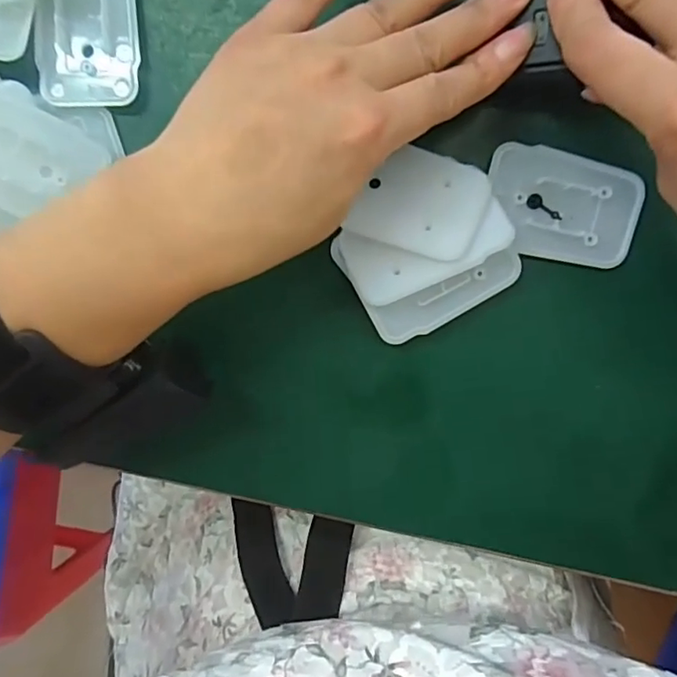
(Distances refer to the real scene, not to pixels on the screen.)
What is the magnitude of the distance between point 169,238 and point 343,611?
215mm

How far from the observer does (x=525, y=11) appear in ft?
0.703

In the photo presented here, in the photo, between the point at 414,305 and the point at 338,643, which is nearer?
the point at 338,643

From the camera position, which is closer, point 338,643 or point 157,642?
point 338,643

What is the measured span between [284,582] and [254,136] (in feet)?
0.759

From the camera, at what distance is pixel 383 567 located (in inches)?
12.00

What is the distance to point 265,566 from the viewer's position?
311 mm

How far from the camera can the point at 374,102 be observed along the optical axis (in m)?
0.187

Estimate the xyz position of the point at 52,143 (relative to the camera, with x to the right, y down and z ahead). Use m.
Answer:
(-0.120, -0.082, 0.238)

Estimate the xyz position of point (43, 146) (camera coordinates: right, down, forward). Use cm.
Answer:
(-12.4, -8.1, 23.7)

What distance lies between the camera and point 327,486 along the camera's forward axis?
279 millimetres

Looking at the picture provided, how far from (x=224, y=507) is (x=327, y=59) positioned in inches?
10.84

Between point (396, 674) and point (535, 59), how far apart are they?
9.44 inches

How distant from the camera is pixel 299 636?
0.223 m

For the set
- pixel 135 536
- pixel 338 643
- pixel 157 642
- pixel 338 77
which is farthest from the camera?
pixel 135 536

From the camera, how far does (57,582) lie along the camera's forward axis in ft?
2.217

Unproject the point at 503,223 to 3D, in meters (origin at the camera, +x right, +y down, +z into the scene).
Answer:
(0.069, -0.048, 0.236)

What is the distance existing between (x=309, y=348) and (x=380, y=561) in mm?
129

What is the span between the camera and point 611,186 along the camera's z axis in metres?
0.248

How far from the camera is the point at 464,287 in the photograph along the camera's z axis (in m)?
0.252

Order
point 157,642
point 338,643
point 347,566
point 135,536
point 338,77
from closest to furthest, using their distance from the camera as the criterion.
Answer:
point 338,77 < point 338,643 < point 347,566 < point 157,642 < point 135,536

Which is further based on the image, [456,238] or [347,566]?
[347,566]

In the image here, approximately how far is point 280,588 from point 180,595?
3.41 inches
